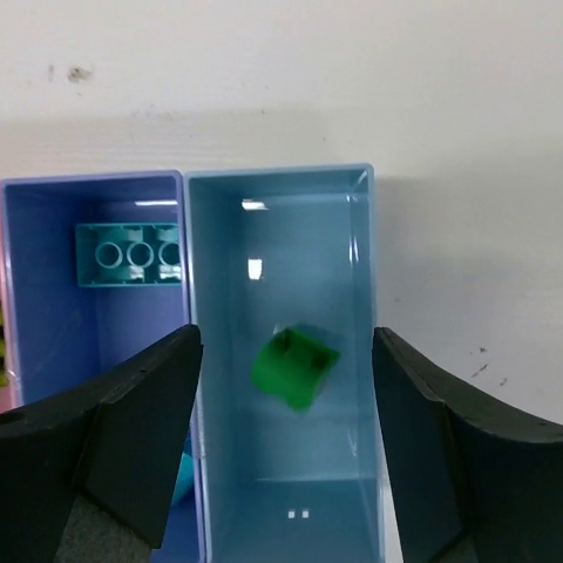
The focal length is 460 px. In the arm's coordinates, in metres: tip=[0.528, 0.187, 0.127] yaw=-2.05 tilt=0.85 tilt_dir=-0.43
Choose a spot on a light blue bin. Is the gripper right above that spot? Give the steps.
Light blue bin: at (280, 243)
Where the gripper would land: (302, 310)
Offset right in the picture: about -0.012 m
Offset up in the picture: about 0.036 m
Picture right, in the arm's axes = (cos(yaw), sin(yaw)) = (cos(-2.05), sin(-2.05)) = (-0.461, -0.887)
Picture up, in the arm's axes = (-sin(yaw), cos(yaw)) = (0.887, -0.461)
Move = offset right * picture right + offset up * picture up = -0.012 * (-0.461, -0.887) + 0.036 * (0.887, -0.461) = (0.037, -0.006) m
New position = tip + move = (0.528, 0.187) + (0.037, -0.006) = (0.565, 0.181) m
Distance to move = sqrt(0.037^2 + (-0.006)^2) = 0.037 m
Lined up (within 0.02 m)? 0.037 >= 0.02, so no
